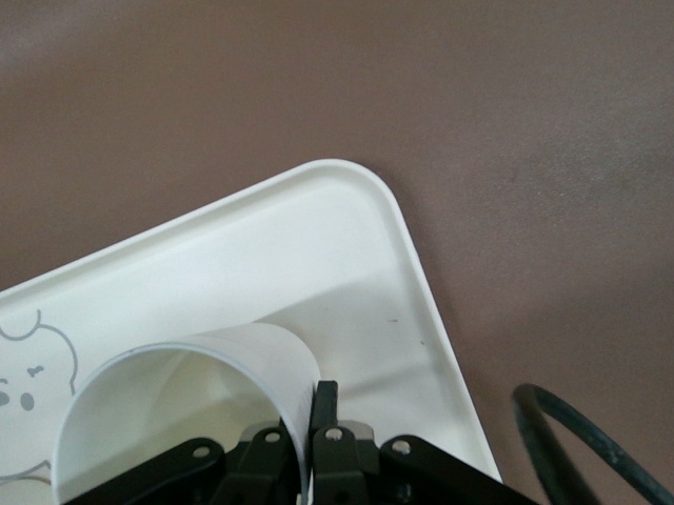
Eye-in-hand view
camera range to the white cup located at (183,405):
17 centimetres
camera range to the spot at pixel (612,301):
18 centimetres
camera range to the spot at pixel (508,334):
18 centimetres
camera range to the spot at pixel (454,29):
19 centimetres
